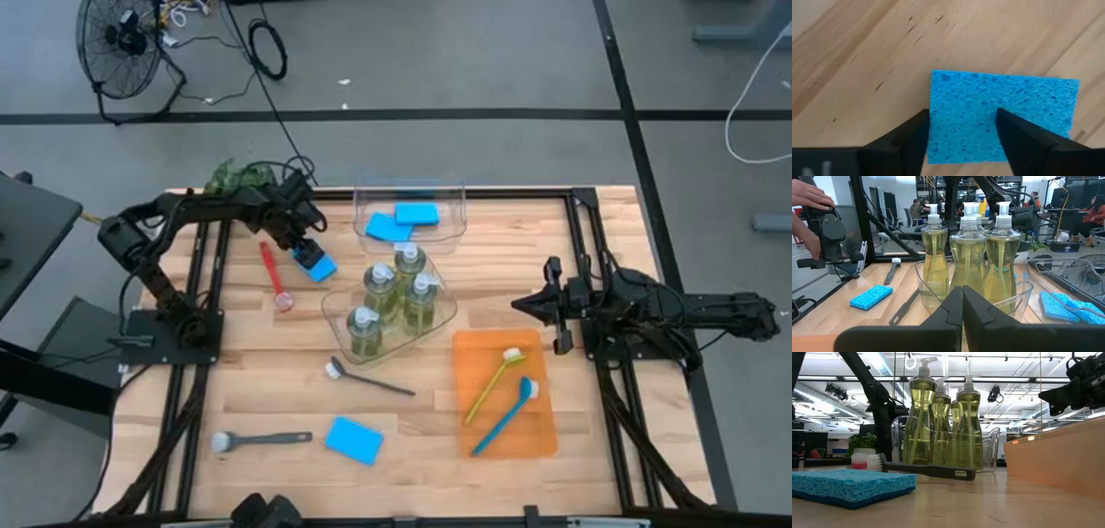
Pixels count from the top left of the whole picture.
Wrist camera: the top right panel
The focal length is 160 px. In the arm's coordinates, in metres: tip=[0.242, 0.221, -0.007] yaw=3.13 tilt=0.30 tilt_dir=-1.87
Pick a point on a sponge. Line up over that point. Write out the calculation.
Sponge: pixel (968, 117)
Going straight down, the gripper lands at: (964, 117)
Gap right in the picture ≈ 0.001 m
Gap up in the picture ≈ 0.001 m
Picture right, in the arm's axes = (cos(yaw), sin(yaw)) = (cos(3.13), sin(3.13)) = (-1.000, 0.012)
Picture up, in the arm's axes = (-sin(yaw), cos(yaw)) = (-0.012, -1.000)
Move = gap right × picture right + gap up × picture up = 0.001 × (-1.000, 0.012) + 0.001 × (-0.012, -1.000) = (-0.001, -0.001) m
Goal = tip + move = (0.242, 0.221) + (-0.001, -0.001) = (0.241, 0.220) m
Distance to move = √((-0.001)² + (-0.001)²) = 0.001 m
Lined up before moving (within 0.02 m)? 0.001 < 0.02, so yes
